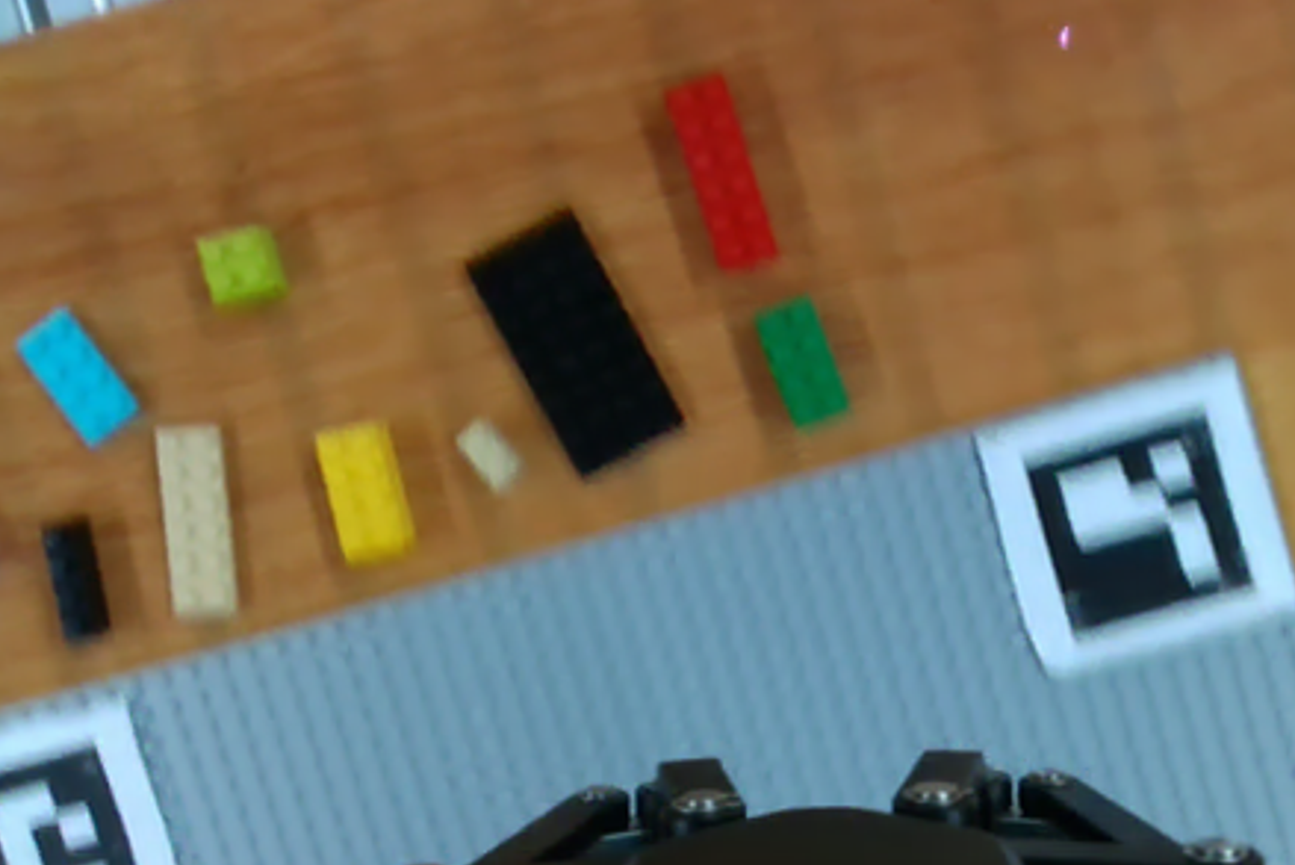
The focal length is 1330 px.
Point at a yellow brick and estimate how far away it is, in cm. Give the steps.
Position in the image: (355, 447)
Edge pixels: (349, 427), (382, 559)
Apparent span = √((382 − 349)² + (559 − 427)²) = 136 px
True span ≈ 3.5 cm
Depth = focal length × true span ÷ apparent span = 1330 × 3.5 ÷ 136 = 34.2 cm
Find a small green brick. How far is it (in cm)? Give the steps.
Position in the image: (243, 270)
Edge pixels: (231, 230), (254, 306)
Apparent span = √((254 − 231)² + (306 − 230)²) = 79 px
True span ≈ 2.0 cm
Depth = focal length × true span ÷ apparent span = 1330 × 2.0 ÷ 79 = 33.7 cm
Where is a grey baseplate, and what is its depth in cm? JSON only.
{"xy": [780, 636], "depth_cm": 35.8}
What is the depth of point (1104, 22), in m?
0.349
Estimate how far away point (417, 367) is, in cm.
35.5
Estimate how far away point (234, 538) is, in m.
0.358
